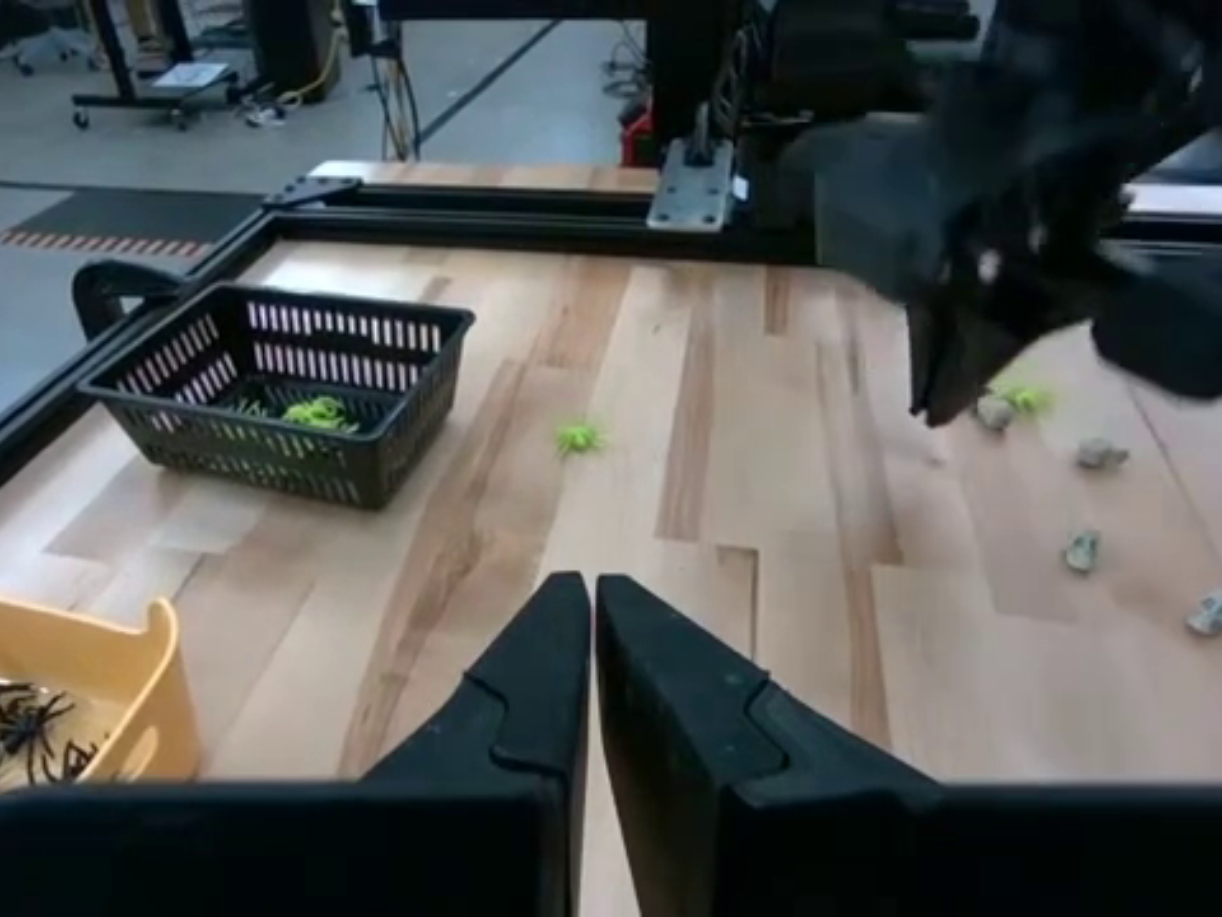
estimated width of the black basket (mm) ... 157
